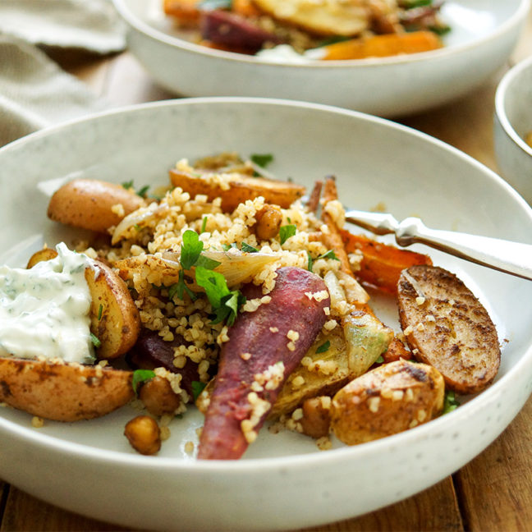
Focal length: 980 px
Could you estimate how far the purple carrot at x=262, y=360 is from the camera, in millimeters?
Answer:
About 357mm from the camera.
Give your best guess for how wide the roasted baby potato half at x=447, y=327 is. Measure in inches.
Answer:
1.3in or so.
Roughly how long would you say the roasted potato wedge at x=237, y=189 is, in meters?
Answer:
close to 0.061m
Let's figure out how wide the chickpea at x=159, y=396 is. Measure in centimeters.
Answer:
Around 1.3cm across.
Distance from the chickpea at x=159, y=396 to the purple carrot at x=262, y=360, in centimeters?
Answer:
approx 4.1cm
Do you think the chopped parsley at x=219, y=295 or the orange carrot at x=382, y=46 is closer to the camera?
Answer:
I'd say the chopped parsley.
